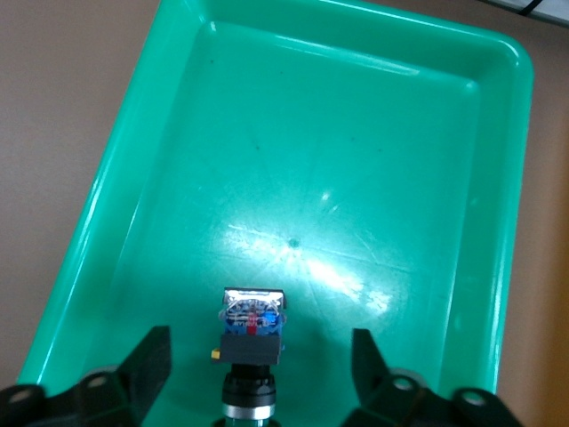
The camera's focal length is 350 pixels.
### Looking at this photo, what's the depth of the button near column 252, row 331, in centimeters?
Close to 18.7 centimeters.

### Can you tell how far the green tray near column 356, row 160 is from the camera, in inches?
9.3 inches or so.

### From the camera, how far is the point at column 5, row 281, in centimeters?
Somewhere near 21.6 centimeters.

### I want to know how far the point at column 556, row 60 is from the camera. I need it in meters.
That's 0.256 meters.

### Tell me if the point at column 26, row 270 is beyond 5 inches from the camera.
yes

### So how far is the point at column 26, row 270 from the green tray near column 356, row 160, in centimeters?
That's roughly 22.7 centimeters.

